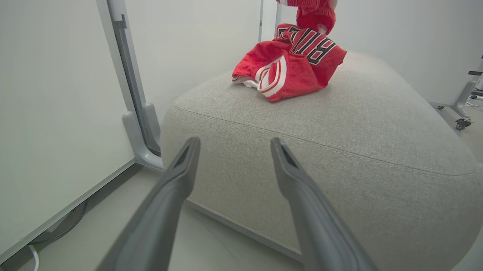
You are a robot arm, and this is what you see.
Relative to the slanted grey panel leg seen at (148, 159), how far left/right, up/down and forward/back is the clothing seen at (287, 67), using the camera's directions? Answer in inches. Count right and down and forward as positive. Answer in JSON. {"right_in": 16.0, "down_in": -8.4, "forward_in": -12.4}
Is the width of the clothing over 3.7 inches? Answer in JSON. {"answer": true}
